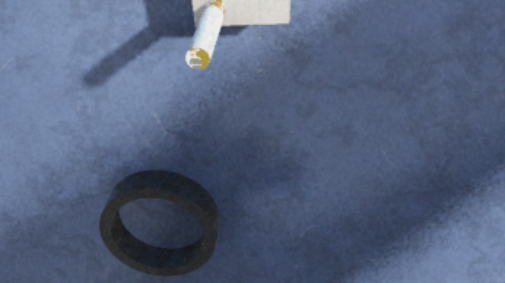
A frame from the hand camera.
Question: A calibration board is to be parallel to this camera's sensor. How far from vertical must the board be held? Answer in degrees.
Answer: 56 degrees

